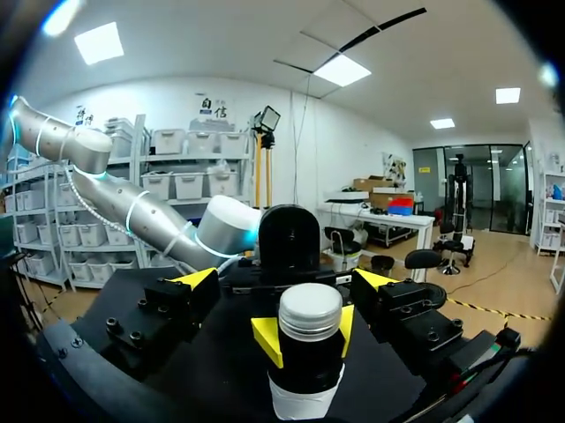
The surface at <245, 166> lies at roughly 179 cm from the camera.
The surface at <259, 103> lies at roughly 215 cm from the camera.
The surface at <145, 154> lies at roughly 145 cm from the camera.
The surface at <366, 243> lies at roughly 290 cm from the camera.
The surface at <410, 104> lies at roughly 224 cm from the camera.
